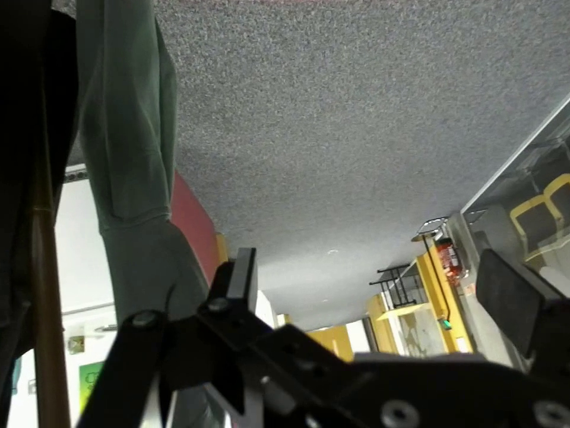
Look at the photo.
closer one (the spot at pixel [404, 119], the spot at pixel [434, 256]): The spot at pixel [404, 119]
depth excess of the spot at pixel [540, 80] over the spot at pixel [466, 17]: 0.67 meters
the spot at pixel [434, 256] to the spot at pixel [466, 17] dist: 4.25 meters
